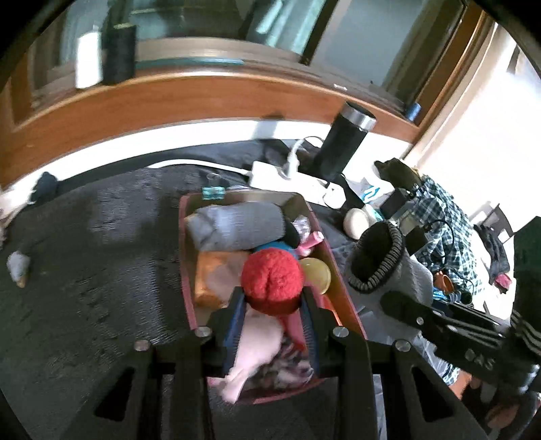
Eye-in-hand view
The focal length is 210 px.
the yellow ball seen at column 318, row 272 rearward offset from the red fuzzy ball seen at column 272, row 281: 5 in
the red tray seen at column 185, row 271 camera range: 7 in
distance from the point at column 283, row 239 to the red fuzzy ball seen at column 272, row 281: 5 in
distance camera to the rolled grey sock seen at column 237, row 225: 8 in
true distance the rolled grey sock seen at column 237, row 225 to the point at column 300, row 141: 11 in
